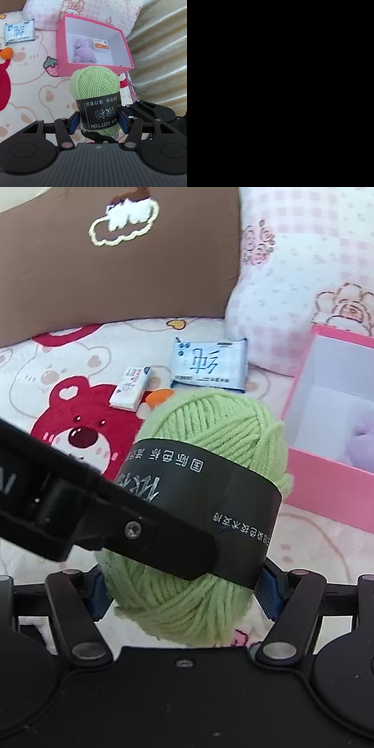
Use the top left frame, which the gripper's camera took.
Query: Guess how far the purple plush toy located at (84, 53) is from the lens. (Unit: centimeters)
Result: From the lens, the purple plush toy located at (84, 53) is about 38.1 centimeters away.
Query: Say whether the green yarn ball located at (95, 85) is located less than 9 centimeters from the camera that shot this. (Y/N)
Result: N
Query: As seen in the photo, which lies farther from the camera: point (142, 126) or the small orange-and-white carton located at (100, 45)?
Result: Comparing point (142, 126) with the small orange-and-white carton located at (100, 45), the object at greater depth is the small orange-and-white carton located at (100, 45).
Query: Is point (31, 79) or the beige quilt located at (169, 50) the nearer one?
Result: Looking at point (31, 79) and the beige quilt located at (169, 50), what sits nearer the lens is point (31, 79).
